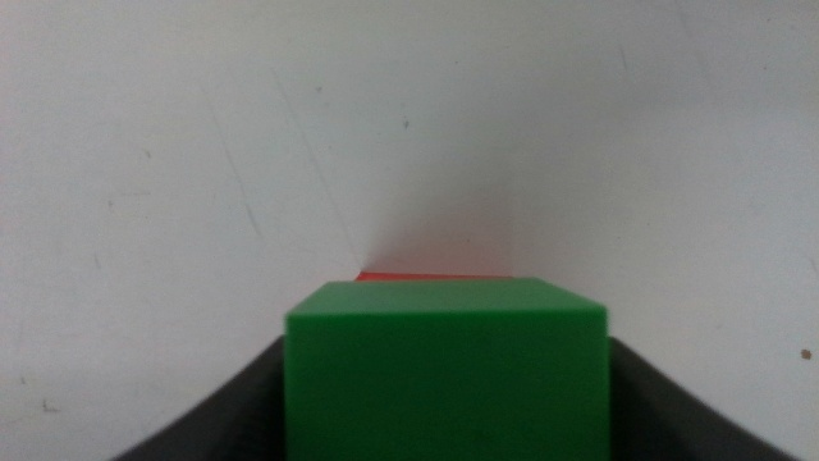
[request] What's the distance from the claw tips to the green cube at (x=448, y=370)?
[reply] ~27 mm
